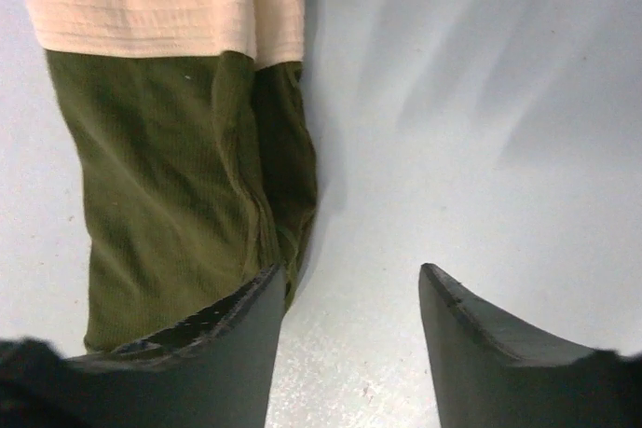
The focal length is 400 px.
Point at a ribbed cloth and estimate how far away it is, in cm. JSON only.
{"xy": [123, 28], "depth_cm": 17.2}
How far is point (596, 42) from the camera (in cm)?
15.4
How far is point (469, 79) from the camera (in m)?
0.170
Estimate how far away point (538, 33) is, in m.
0.158
